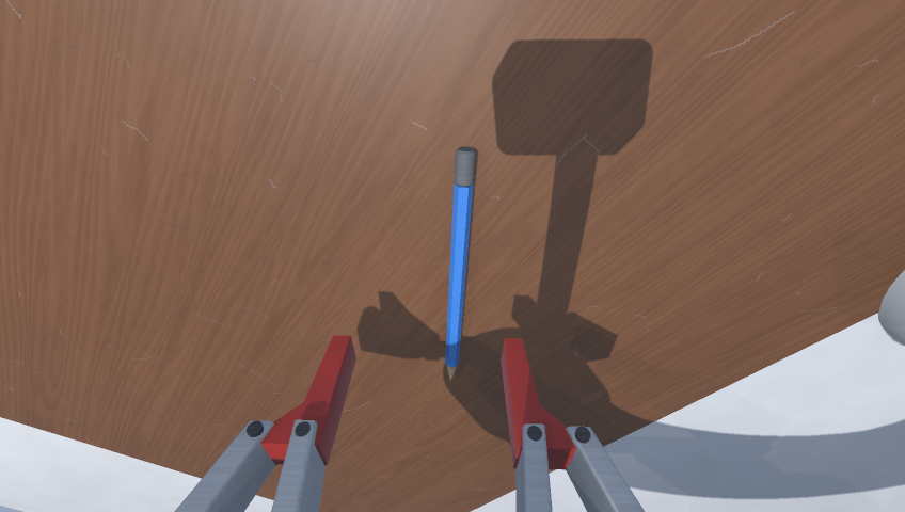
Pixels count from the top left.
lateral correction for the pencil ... right
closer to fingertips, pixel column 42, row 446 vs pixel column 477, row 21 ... pixel column 477, row 21
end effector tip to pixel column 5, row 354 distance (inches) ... 11
